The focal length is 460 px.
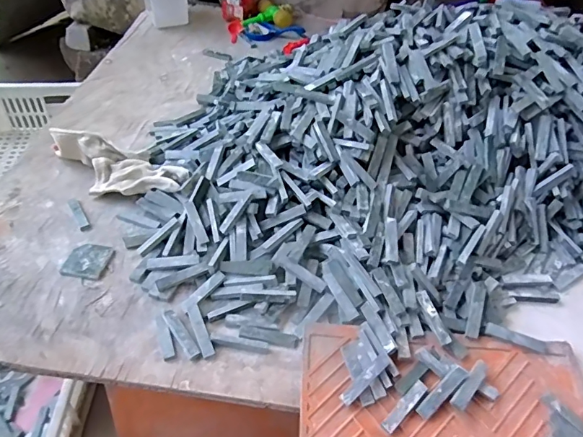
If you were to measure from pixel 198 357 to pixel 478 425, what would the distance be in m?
0.290

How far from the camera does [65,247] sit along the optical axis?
1.870 feet

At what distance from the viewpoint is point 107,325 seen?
1.657 ft

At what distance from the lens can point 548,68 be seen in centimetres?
60.8

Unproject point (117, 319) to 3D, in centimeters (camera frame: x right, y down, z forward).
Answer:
(-19.6, 11.4, 51.2)

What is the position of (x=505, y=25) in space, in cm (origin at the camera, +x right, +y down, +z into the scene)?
(29.2, -26.3, 63.2)

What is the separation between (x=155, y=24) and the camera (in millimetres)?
975

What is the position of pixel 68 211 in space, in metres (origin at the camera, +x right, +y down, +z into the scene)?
(-0.301, -0.009, 0.614)

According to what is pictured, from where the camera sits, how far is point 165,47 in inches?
37.06

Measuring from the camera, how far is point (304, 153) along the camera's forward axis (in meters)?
0.617

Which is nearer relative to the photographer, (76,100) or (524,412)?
(524,412)

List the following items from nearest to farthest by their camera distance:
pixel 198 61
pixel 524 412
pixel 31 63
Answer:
pixel 524 412 → pixel 198 61 → pixel 31 63

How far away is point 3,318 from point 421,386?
0.449 m

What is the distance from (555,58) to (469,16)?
127mm

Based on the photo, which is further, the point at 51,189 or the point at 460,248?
the point at 51,189

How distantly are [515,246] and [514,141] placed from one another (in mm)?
134

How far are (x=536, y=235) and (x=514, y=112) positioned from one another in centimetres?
16.1

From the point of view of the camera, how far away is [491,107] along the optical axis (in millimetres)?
625

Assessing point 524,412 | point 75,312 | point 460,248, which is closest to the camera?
point 524,412

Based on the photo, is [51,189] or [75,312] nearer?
[75,312]

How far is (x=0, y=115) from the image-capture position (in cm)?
110.0

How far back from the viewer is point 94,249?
56.7 cm

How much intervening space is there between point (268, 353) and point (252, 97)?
15.33 inches
